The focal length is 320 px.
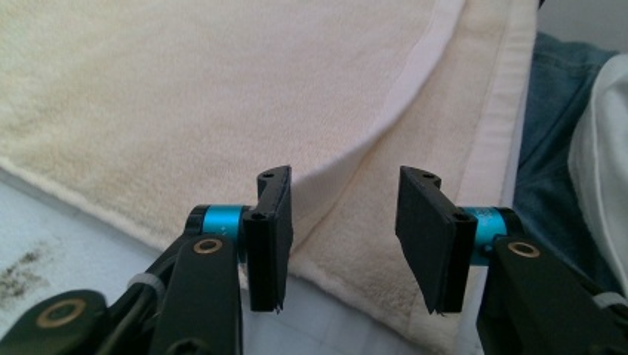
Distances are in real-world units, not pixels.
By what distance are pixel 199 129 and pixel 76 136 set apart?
0.067 meters

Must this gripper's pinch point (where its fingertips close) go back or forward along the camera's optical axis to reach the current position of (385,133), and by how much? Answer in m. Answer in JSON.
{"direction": "forward", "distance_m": 0.045}

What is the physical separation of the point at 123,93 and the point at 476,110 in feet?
0.639

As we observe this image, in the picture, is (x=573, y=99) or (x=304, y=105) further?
(x=573, y=99)

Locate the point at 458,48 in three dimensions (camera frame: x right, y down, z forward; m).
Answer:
(0.086, -0.077, 0.191)

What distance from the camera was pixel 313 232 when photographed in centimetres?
13.2

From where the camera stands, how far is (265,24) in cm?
21.5

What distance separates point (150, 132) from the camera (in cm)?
16.8

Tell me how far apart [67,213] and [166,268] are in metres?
0.110

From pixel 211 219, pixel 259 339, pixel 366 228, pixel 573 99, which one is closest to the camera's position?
pixel 211 219

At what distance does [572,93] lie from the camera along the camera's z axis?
0.908 feet

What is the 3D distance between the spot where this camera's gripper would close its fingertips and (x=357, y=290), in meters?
0.035

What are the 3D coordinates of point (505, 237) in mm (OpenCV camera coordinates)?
(43, 13, 72)

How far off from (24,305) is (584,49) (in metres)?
0.442

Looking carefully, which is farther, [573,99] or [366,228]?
[573,99]

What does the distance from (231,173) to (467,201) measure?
105 mm

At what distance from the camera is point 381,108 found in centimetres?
16.8

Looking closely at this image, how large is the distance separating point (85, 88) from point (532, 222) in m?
0.296

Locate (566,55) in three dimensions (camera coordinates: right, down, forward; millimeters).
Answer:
(233, -113, 295)

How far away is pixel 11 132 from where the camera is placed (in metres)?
0.174

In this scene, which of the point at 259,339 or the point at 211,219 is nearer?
the point at 211,219

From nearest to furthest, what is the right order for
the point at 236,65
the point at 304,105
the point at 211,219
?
the point at 211,219
the point at 304,105
the point at 236,65

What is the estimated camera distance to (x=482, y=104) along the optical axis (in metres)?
0.166

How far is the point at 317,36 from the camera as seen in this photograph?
20.4 centimetres

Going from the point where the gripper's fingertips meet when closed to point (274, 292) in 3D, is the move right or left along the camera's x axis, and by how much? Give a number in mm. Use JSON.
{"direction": "left", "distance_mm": 19}

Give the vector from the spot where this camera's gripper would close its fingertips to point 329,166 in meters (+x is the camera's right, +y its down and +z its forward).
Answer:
(-0.003, -0.012, 0.027)

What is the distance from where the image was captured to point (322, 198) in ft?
0.434
